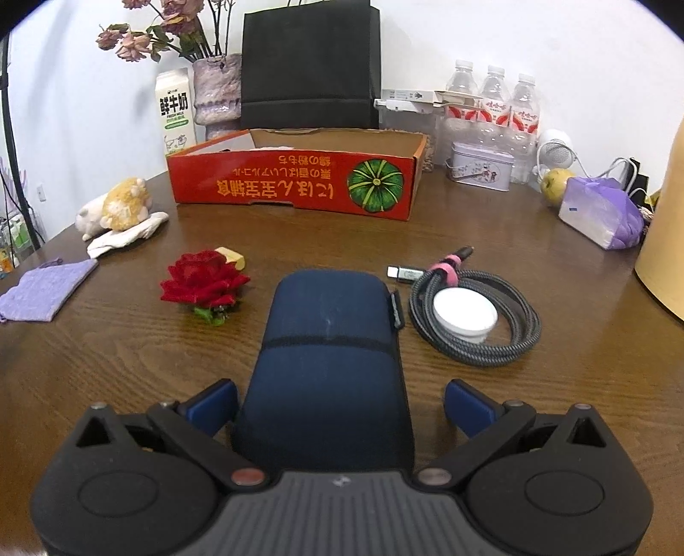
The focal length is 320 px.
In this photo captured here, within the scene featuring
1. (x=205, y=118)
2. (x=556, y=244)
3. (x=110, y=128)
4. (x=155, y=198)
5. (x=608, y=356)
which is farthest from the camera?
(x=110, y=128)

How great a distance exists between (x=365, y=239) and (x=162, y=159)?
77.8 centimetres

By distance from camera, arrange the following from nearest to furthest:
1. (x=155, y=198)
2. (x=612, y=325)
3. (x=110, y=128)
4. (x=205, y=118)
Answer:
(x=612, y=325), (x=155, y=198), (x=205, y=118), (x=110, y=128)

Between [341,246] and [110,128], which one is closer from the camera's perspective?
[341,246]

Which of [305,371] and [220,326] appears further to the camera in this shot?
[220,326]

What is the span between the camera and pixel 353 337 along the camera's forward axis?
0.486 feet

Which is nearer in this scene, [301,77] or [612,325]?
[612,325]

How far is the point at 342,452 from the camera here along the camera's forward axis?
0.341 feet

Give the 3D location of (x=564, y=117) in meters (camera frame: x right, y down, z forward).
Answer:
(0.439, -0.377, 0.427)

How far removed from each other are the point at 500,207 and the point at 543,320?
0.809ft

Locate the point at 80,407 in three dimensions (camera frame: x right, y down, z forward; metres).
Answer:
(-0.158, 0.060, 0.135)

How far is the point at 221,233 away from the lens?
0.993ft

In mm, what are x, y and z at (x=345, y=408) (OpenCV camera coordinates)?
(1, 38, 117)

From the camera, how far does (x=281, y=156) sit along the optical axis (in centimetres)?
31.1

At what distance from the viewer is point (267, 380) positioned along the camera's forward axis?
0.131 m

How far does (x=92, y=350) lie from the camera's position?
173 mm

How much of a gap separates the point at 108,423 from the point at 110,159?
1.122 metres

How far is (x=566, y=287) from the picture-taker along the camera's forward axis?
237 mm

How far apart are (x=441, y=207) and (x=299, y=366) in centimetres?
31.0

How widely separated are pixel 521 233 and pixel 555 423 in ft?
1.016

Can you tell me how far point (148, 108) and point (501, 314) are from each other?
96.2cm

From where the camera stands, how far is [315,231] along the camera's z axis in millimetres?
302

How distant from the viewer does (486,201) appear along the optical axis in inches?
15.77
